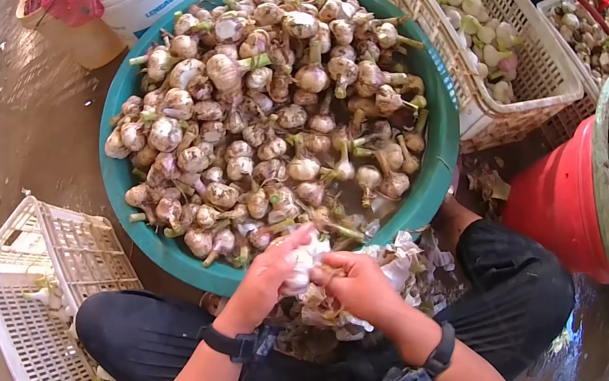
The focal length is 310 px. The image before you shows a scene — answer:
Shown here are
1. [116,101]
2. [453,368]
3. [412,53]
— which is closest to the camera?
[453,368]

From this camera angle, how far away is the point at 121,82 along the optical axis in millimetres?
577

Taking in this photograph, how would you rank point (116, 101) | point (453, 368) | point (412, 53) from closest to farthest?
point (453, 368)
point (116, 101)
point (412, 53)

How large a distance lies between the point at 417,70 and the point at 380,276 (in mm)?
512

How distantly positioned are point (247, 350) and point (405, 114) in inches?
19.63

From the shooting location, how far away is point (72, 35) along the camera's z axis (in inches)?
26.88

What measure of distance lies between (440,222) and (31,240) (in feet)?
3.224

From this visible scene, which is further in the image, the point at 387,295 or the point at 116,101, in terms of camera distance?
the point at 116,101

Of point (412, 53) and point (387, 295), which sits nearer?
point (387, 295)

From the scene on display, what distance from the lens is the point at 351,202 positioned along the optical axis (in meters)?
0.560

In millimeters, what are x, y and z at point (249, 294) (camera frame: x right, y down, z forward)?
(-55, 108, 301)

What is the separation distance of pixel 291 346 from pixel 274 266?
13.28 inches

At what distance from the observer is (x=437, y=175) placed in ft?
1.685

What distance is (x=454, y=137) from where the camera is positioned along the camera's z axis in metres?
0.530

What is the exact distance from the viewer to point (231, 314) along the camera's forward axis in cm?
30.4

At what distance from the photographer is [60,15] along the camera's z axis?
0.520 m

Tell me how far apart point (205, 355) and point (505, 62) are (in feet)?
3.152

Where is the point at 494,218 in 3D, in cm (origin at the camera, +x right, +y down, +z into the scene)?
(51.1, 7.2, 69.2)

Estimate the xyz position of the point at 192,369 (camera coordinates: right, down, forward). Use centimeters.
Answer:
(-12.0, 20.7, 28.8)

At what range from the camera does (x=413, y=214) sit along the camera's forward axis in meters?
0.505

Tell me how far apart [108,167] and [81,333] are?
1.132ft

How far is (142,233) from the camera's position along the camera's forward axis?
50.0 centimetres
